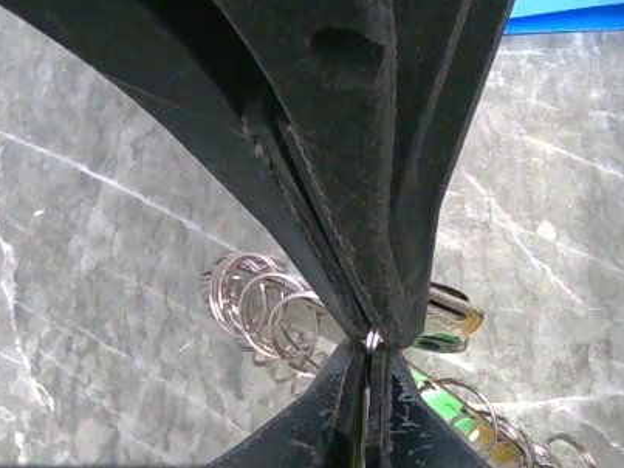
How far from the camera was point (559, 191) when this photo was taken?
33.2 centimetres

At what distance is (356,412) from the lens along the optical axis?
0.10 metres

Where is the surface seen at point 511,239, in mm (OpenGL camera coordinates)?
(100, -3, -325)

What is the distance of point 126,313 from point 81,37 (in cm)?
28.0

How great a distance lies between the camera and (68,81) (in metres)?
0.43

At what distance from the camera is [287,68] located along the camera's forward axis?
0.256ft

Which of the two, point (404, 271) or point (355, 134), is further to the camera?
point (404, 271)

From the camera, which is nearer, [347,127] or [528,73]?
[347,127]

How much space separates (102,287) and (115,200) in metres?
0.05

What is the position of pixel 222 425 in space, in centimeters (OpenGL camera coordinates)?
(-4.0, -8.8, -31.0)

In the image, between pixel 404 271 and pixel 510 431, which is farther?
pixel 510 431

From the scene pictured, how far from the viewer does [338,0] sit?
0.07m

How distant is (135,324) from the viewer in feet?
1.13

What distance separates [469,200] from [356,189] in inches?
10.09

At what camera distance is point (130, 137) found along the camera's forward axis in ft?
1.32

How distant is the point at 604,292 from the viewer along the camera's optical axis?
30.3 centimetres

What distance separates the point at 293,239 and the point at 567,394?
0.22 m
